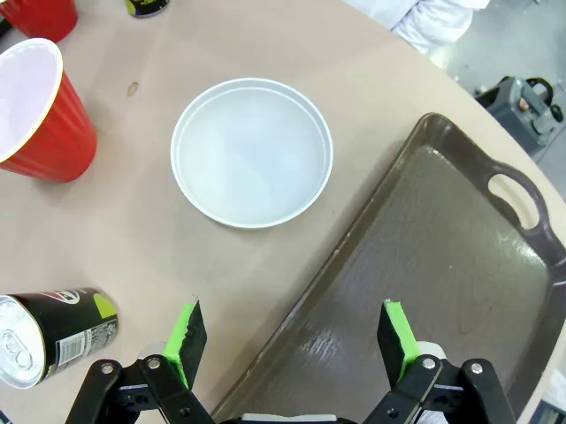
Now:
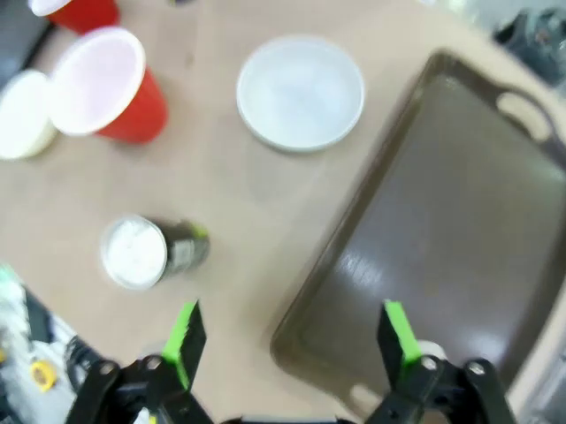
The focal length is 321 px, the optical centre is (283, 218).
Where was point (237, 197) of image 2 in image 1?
[159, 270]
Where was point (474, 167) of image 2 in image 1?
[452, 260]
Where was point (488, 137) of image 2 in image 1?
[472, 224]
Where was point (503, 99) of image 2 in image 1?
[494, 180]
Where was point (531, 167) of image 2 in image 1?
[514, 260]
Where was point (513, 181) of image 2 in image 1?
[493, 277]
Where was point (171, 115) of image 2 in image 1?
[98, 153]
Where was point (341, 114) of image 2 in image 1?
[300, 183]
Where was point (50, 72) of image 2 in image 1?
out of view
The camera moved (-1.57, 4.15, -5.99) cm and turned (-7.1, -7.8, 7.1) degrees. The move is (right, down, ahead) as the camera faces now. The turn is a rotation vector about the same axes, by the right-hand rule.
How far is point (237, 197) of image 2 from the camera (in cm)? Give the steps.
Same point in image 1: (159, 270)
Lens distortion: too large to triangulate
Depth ≈ 31.6 cm
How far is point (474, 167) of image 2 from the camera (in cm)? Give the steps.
Same point in image 1: (452, 260)
Lens distortion: too large to triangulate
Depth ≈ 30.7 cm
